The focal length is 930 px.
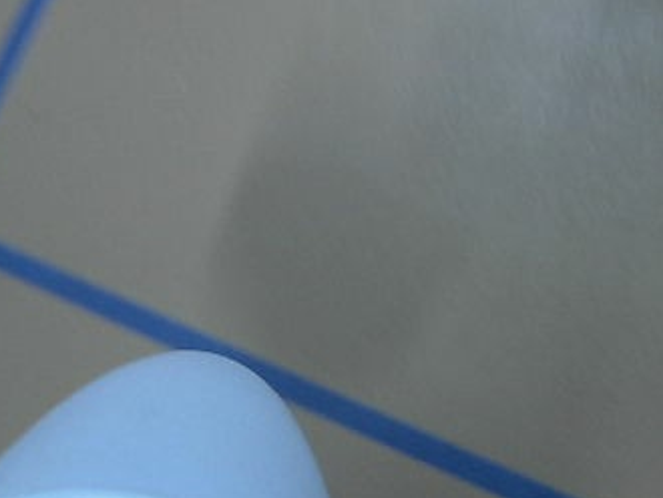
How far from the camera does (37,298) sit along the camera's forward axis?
0.363 m

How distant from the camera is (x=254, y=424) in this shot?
0.177m

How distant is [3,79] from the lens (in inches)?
14.82

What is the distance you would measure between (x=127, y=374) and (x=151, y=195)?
7.30 inches

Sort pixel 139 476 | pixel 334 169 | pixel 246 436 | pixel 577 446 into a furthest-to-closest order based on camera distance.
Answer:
pixel 334 169, pixel 577 446, pixel 246 436, pixel 139 476

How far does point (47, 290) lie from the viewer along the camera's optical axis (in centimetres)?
36.2

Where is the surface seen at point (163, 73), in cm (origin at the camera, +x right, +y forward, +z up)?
(-6.9, 37.1, 7.2)

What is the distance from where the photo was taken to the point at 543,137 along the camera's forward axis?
1.170 feet

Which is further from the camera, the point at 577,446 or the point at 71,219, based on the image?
the point at 71,219

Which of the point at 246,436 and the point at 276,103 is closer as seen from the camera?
the point at 246,436

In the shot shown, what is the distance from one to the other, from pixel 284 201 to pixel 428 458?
108 mm

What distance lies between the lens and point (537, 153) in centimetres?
35.6

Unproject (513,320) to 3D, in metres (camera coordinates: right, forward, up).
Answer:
(0.066, 0.347, -0.025)

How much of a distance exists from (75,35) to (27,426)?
0.159 meters

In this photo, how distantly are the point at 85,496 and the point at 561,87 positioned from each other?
27.5 cm

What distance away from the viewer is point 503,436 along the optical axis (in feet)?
1.121

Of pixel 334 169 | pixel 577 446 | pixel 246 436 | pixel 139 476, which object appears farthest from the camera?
pixel 334 169

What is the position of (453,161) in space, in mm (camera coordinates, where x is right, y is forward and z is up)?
(46, 358, 34)

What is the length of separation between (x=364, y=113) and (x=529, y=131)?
63mm

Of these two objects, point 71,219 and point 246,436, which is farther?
point 71,219

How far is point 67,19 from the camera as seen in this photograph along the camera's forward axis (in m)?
0.377

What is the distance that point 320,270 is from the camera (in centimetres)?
35.6

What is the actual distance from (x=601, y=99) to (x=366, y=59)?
91 mm
